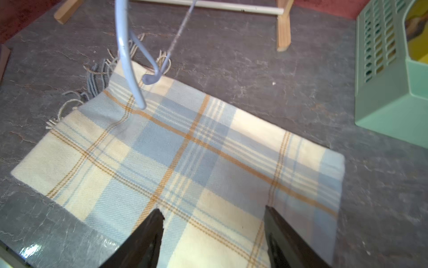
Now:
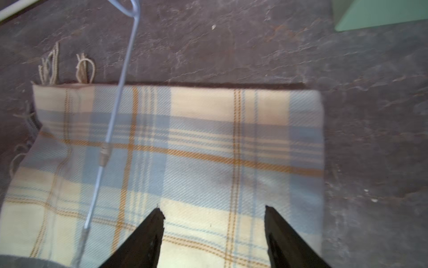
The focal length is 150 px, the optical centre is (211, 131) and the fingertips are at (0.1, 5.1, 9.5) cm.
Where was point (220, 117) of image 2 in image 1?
[269, 145]
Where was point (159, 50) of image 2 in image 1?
[228, 78]
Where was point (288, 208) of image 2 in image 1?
[310, 233]
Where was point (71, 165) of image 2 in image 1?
[126, 129]
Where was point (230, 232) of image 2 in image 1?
[258, 239]
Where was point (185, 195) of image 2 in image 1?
[226, 194]
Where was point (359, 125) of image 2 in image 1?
[363, 192]
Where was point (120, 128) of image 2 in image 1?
[183, 119]
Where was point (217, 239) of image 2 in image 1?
[244, 242]
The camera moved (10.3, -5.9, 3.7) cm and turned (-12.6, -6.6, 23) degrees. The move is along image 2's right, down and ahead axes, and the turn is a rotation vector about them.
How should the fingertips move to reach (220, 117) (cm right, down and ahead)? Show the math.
In image 1: (269, 145)
Lens distortion: small
Without the rotation = (269, 145) rotated by (12.6, 6.6, -23) degrees = (285, 83)
Shift in x = 285 - 220 = 65 px
Pixels from centre = 285 - 211 = 74 px
Depth = (focal length * move right - pixels from centre * move ahead) / shift = (150 * 10.3 - 74 * 3.7) / 65 = (1545 - 273.8) / 65 = 1271.2 / 65 = 19.6 cm
Right of the camera = (x - centre x) * depth / focal length = (220 - 211) * 19.6 / 150 = 1.2 cm
Down from the camera = (y - centre y) * depth / focal length = (117 - 131) * 19.6 / 150 = -1.8 cm
Offset = (right, down, depth) - fingertips = (1.2, -1.8, 19.6) - (0.1, 5.1, 9.5) = (1.1, -6.9, 10.1) cm
Would closing now pinch that exact spot? no
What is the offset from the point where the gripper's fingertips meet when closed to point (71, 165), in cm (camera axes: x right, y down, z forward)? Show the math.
In image 1: (126, 129)
Lens distortion: small
Without the rotation = (126, 129) rotated by (12.6, 6.6, -23) degrees = (146, 126)
Shift in x = 146 - 71 = 75 px
Pixels from centre = 146 - 211 = -65 px
Depth = (focal length * move right - pixels from centre * move ahead) / shift = (150 * 10.3 - (-65) * 3.7) / 75 = (1545 - (-240.5)) / 75 = 1785.5 / 75 = 23.8 cm
Right of the camera ≈ -22.2 cm
Down from the camera ≈ 5.0 cm
Offset = (right, down, depth) - fingertips = (-22.2, 5.0, 23.8) - (0.1, 5.1, 9.5) = (-22.3, -0.1, 14.3) cm
Would closing now pinch that exact spot? no
